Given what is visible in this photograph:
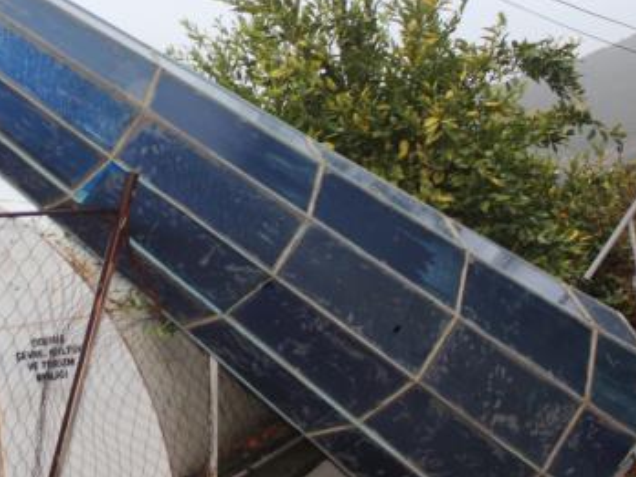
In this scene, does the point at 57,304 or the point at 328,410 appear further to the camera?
the point at 57,304

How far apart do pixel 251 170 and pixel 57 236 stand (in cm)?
188

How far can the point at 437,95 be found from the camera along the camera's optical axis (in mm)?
4826

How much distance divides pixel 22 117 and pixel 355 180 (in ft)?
3.50

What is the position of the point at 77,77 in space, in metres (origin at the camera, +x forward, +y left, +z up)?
(2.79, 0.74, 0.50)

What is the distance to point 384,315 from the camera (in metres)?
2.94

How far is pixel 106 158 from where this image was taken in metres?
2.84

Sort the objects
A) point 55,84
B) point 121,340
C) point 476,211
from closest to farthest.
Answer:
point 55,84 < point 121,340 < point 476,211

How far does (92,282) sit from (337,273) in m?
1.80

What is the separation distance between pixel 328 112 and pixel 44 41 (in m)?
2.19

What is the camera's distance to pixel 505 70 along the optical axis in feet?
17.4

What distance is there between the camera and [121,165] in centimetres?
284

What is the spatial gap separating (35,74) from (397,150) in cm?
241

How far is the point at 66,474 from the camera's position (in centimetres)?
431

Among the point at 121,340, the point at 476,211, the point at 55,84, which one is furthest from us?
the point at 476,211

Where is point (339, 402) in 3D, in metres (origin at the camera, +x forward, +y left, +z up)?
(3.11, -0.06, -0.53)

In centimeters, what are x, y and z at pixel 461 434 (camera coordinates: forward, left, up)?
(307, -44, -61)

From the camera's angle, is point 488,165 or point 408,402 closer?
point 408,402

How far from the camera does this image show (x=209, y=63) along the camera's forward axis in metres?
5.16

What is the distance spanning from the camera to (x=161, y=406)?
13.6 ft

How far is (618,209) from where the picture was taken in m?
7.33

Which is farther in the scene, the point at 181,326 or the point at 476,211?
the point at 476,211

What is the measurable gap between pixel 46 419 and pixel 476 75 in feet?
9.36
